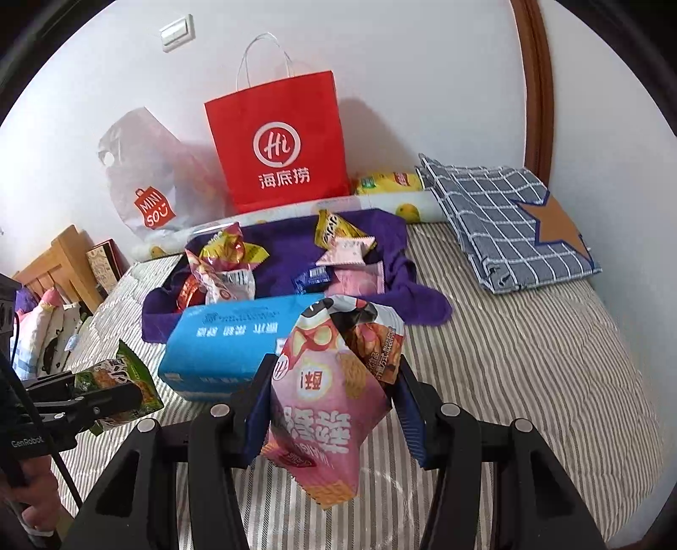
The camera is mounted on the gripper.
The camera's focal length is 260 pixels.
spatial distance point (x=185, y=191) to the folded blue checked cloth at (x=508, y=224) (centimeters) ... 57
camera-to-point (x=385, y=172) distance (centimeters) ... 52
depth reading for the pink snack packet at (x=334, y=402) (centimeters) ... 8
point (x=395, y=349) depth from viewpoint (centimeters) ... 9
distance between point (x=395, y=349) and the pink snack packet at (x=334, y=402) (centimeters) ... 3
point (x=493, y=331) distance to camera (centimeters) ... 24
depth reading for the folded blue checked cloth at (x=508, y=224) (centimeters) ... 33
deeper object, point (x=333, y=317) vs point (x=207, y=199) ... point (x=207, y=199)
